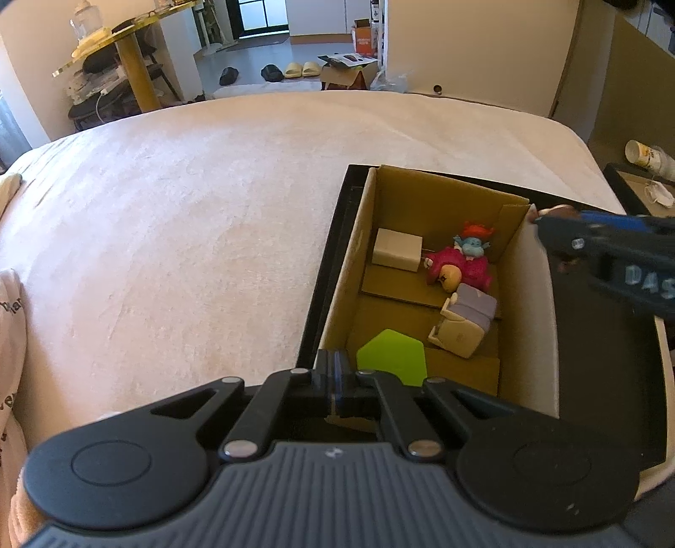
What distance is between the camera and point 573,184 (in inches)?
15.33

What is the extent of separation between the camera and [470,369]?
25.1 centimetres

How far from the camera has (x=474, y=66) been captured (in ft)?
3.800

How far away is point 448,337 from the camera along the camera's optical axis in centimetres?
24.6

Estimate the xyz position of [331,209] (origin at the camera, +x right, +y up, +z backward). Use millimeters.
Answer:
(-2, 89, -380)

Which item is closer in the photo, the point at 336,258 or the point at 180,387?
the point at 180,387

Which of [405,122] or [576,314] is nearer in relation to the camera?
[576,314]

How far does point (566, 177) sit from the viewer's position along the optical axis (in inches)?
15.66

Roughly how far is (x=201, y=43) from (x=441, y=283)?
3.295 metres

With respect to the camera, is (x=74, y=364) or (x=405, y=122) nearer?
(x=74, y=364)

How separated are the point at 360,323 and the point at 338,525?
24.8 centimetres

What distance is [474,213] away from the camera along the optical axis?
269mm

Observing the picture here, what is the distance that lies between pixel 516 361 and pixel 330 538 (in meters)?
0.237

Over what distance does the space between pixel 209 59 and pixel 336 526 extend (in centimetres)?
311.7

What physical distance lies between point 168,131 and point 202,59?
251.1 cm

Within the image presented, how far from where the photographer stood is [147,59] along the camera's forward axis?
1107 millimetres

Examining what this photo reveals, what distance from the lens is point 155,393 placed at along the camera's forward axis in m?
0.264

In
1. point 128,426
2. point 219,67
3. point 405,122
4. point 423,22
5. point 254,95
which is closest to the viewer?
point 128,426

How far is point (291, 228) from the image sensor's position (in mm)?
366

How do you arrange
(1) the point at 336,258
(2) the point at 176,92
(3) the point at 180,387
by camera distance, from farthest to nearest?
1. (2) the point at 176,92
2. (1) the point at 336,258
3. (3) the point at 180,387

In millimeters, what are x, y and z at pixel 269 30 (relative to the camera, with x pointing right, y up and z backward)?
(-634, 2536, -2354)

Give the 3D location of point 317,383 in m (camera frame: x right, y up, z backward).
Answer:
(-0.005, -0.036, -0.107)

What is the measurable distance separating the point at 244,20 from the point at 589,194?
11.210 ft
